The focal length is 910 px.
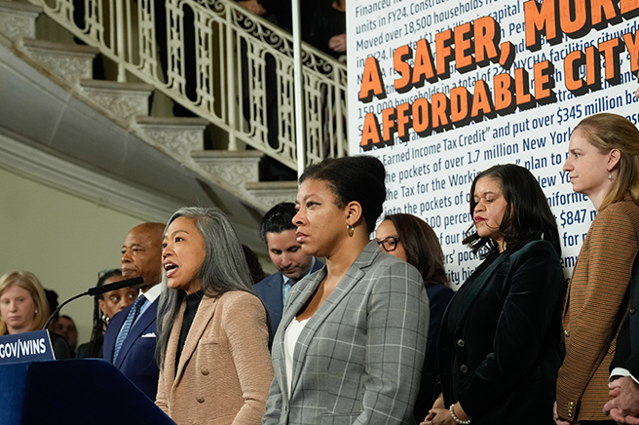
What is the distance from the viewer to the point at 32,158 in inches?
253

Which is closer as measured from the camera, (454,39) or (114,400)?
(114,400)

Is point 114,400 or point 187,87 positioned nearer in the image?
point 114,400

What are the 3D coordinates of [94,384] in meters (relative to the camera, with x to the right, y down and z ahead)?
(-0.35, 0.27, 1.40)

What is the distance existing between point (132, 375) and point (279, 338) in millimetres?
825

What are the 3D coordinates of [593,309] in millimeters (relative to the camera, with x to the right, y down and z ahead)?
(686, 242, 2266)

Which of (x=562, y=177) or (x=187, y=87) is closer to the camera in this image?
(x=562, y=177)

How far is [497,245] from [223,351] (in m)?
0.89

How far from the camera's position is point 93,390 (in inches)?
54.9

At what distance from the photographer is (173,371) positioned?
100 inches

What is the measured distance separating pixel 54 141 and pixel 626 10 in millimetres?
4427

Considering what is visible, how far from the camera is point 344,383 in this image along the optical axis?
6.60ft

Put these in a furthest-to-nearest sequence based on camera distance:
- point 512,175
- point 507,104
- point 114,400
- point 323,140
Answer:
point 323,140
point 507,104
point 512,175
point 114,400

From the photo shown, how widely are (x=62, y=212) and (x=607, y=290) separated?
5.02 meters

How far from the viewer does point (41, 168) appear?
21.2 ft

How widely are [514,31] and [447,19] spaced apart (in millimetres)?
331

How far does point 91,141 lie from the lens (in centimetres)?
614

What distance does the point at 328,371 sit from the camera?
2017 mm

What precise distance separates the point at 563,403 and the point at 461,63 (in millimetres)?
1505

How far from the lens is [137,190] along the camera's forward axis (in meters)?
6.61

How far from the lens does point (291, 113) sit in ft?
20.5

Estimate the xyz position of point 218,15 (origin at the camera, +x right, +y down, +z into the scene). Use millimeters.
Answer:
(-737, -1441, 6643)

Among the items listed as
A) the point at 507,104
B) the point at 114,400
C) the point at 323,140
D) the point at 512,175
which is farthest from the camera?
the point at 323,140
